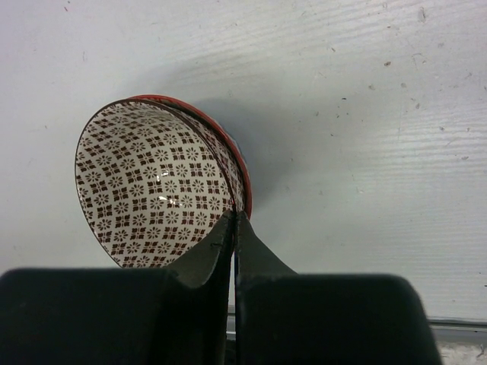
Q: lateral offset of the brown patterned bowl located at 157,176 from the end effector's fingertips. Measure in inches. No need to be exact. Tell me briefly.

About 2 inches to the left, I think.

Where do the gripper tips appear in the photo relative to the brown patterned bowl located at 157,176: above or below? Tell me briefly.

The gripper tips appear below the brown patterned bowl located at 157,176 in the photo.

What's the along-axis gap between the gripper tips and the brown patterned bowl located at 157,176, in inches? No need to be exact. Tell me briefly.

Roughly 3 inches ahead of the tips.

